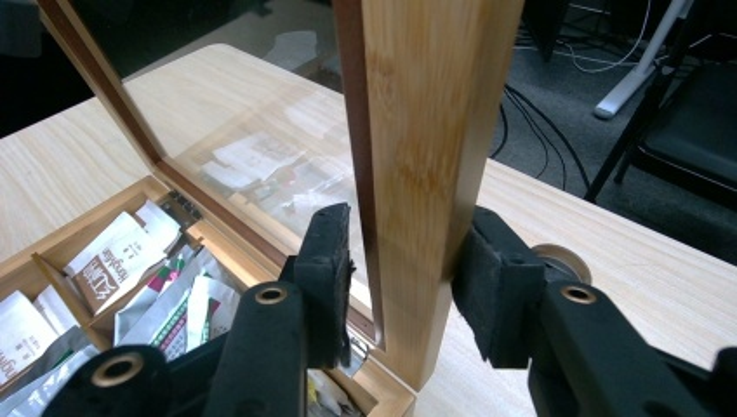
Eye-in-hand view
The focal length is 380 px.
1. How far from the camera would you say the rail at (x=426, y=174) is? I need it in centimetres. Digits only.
6.6
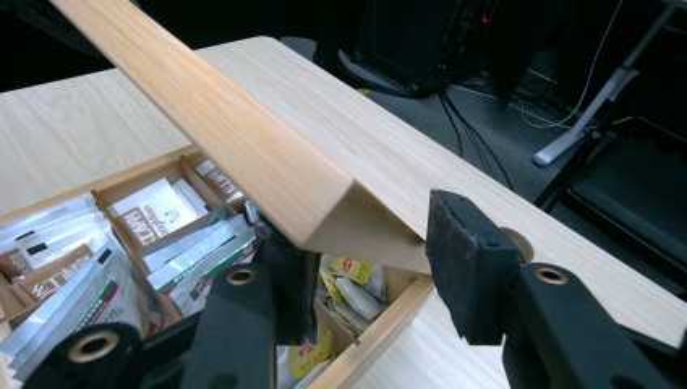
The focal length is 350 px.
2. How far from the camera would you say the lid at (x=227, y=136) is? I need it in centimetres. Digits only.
7.1
